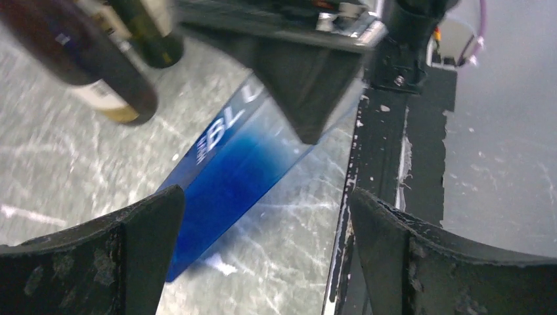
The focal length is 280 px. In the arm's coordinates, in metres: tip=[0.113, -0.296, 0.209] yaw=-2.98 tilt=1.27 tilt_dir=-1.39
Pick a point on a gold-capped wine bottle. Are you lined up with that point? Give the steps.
Gold-capped wine bottle: pixel (58, 34)
Going straight down, the gripper lands at: (281, 237)
Offset right in the picture ≈ -0.195 m
Offset up in the picture ≈ 0.156 m
Picture right, in the arm's axes = (cos(yaw), sin(yaw)) = (cos(-2.98), sin(-2.98)) = (-0.987, -0.161)
Picture up, in the arm's axes = (-sin(yaw), cos(yaw)) = (0.161, -0.987)
Move = offset right × picture right + offset up × picture up = -0.195 × (-0.987, -0.161) + 0.156 × (0.161, -0.987) = (0.218, -0.123) m
Target = tip + move = (0.113, -0.296) + (0.218, -0.123) = (0.331, -0.419) m
Distance to move = √(0.218² + (-0.123)²) = 0.250 m
Lined up (within 0.02 m)? 0.250 ≥ 0.02, so no
